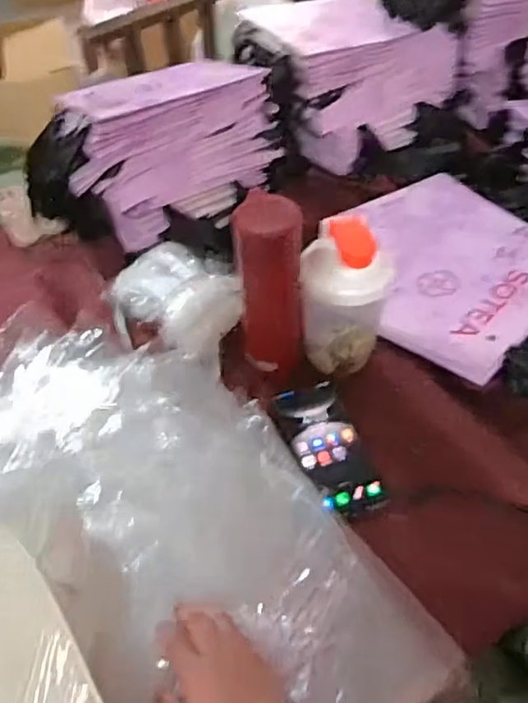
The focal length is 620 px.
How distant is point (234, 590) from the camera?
0.561m

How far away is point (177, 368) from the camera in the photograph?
0.704 metres

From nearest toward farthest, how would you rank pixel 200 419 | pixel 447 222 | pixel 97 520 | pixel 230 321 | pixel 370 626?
pixel 370 626
pixel 97 520
pixel 200 419
pixel 230 321
pixel 447 222

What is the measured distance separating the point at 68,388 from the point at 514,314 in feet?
1.675

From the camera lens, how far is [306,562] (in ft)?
1.851

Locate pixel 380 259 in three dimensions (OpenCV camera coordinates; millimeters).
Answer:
(155, -124, 827)

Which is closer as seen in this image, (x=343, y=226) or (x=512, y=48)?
(x=343, y=226)

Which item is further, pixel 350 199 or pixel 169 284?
pixel 350 199

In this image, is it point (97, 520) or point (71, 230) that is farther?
point (71, 230)

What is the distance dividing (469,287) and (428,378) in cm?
12.9

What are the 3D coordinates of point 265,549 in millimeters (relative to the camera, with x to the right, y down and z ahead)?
(1, 184, 583)

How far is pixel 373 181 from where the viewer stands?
103.4cm

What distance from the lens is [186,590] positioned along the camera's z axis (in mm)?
566

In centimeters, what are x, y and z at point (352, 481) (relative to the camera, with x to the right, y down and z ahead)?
(9.1, 13.3, 64.5)

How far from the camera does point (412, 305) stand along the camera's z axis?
75.2 cm

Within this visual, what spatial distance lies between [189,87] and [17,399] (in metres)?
0.552

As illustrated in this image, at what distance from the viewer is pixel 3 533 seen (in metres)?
0.469

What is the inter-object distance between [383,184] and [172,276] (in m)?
0.431

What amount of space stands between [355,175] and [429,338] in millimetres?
444

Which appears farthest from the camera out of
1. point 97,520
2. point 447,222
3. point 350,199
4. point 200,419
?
point 350,199

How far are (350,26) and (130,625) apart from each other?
963 mm

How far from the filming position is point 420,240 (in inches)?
33.58

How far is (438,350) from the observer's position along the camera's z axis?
0.708 metres
